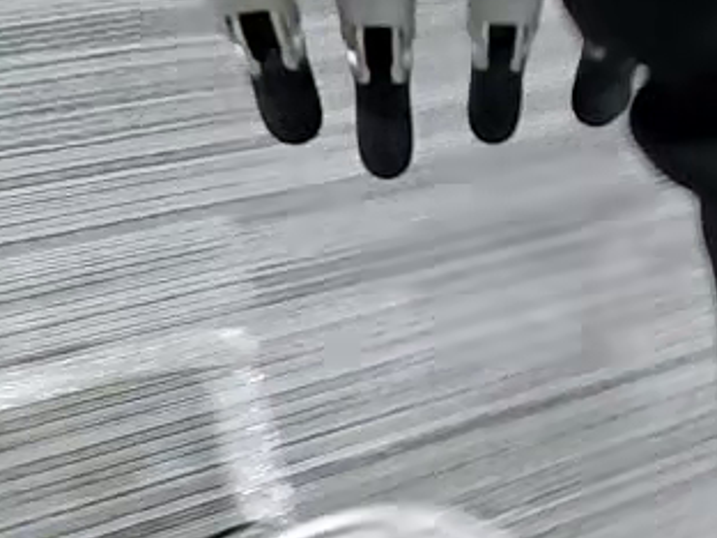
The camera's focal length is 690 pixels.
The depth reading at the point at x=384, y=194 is twenty-five inches.
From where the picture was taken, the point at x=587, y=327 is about twenty-four inches away.
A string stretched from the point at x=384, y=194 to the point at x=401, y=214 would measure one inch.
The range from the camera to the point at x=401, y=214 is twenty-four inches.
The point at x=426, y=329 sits twenty-four inches from the camera.
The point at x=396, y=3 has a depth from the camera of six inches.
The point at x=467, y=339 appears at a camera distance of twenty-four inches.
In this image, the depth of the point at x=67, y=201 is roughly twenty-three inches.
